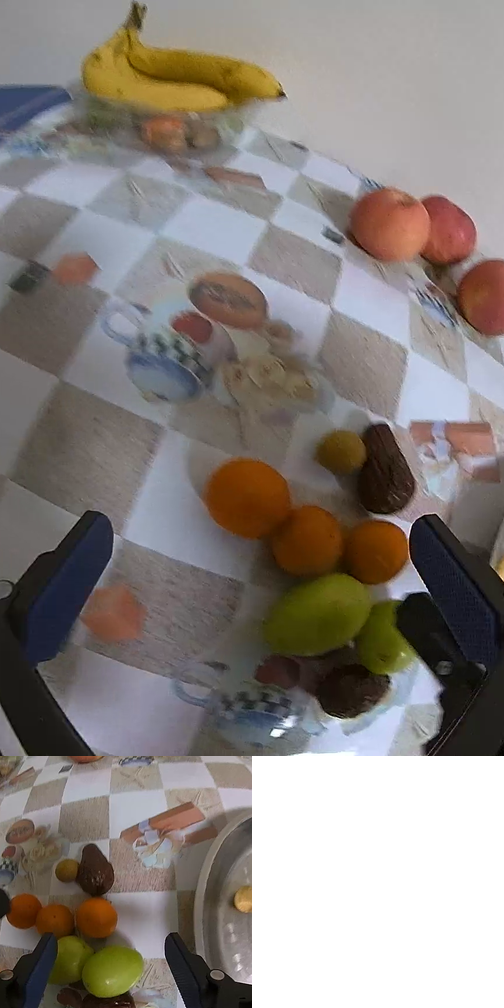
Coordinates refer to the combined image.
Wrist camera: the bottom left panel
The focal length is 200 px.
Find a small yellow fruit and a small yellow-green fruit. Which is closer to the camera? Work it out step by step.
Small yellow fruit: at (247, 899), depth ≈ 13.9 cm
Small yellow-green fruit: at (66, 870), depth ≈ 18.9 cm
Depths: 13.9 < 18.9
Closer: small yellow fruit
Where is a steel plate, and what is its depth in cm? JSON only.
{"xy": [221, 868], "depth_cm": 15.5}
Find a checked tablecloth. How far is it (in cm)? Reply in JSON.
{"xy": [142, 791], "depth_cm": 21.5}
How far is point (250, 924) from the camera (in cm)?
14.7
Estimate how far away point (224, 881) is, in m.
0.161
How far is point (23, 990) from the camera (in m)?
0.064
